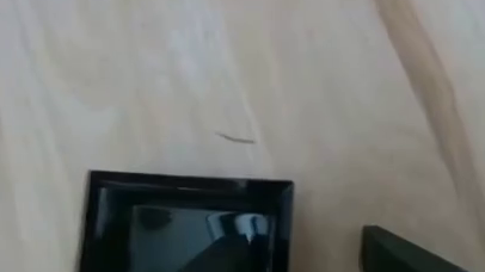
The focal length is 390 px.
Q: What side-to-side motion aligns the claw with the square plate @ (179,240)?
A: Left 3.3 cm
Q: I want to know how far the square plate @ (179,240) is from the camera.
A: 10.5 cm
